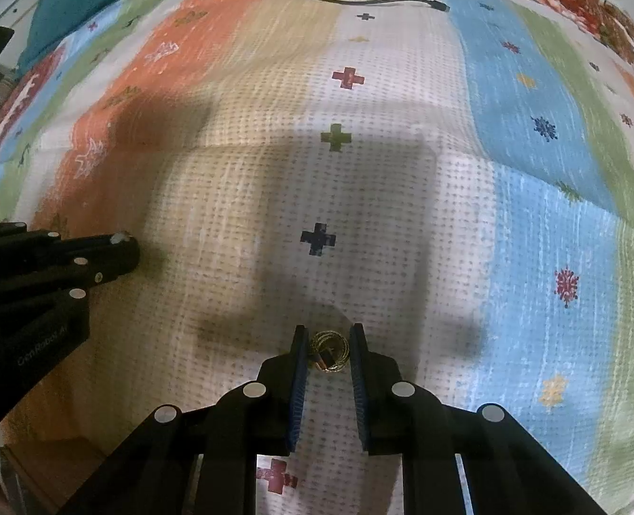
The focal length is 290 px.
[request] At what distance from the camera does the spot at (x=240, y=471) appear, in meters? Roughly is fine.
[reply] 0.05 m
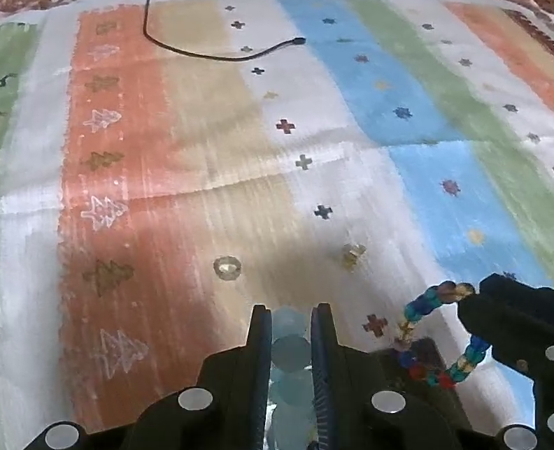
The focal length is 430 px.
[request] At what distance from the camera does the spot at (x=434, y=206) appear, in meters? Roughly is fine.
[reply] 0.39 m
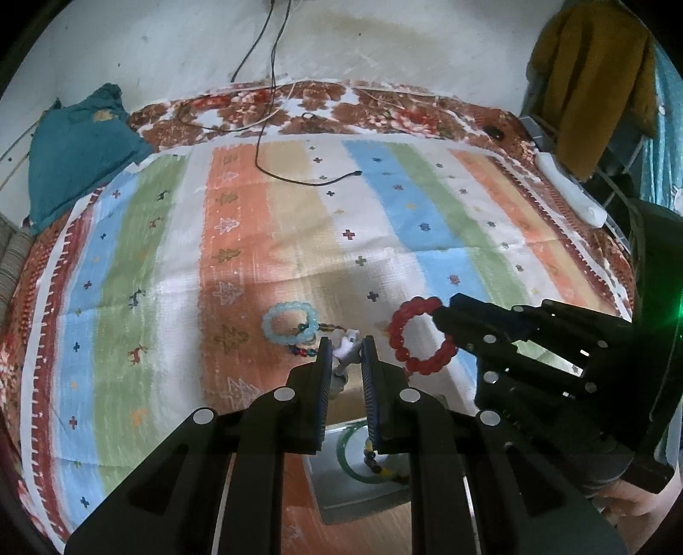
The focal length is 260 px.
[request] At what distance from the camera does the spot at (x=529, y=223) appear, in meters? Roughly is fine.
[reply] 0.55 m
